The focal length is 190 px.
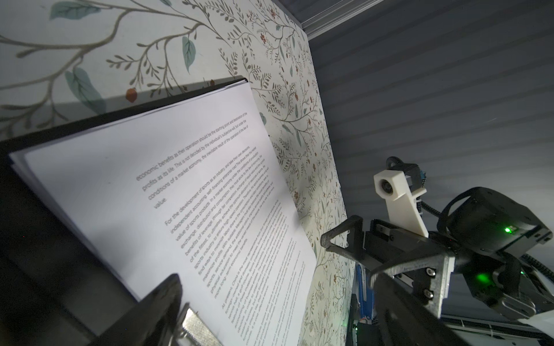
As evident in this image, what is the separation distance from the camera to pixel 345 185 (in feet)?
2.345

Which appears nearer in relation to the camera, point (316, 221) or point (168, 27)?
point (168, 27)

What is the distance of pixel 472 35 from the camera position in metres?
0.475

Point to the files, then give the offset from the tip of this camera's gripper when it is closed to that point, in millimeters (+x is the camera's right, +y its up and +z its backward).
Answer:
[185,195], offset (-71, 34, -59)

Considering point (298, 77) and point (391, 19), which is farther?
point (391, 19)

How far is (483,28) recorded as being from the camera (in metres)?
0.465

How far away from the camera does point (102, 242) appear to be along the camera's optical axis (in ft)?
0.335

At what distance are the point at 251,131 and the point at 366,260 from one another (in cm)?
24.5

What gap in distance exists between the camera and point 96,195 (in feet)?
0.344

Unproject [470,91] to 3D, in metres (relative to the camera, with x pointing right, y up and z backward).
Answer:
(0.502, 0.199, -0.503)

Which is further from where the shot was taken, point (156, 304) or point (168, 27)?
point (168, 27)

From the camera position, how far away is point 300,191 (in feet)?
1.169

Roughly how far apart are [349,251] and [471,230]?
0.499 feet

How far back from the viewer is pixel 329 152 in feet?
1.957

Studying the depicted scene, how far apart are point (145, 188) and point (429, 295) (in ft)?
0.910

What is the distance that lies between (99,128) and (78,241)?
5.8 cm

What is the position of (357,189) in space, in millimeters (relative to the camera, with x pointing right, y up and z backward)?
(290, -56, -700)

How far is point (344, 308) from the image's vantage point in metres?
0.493
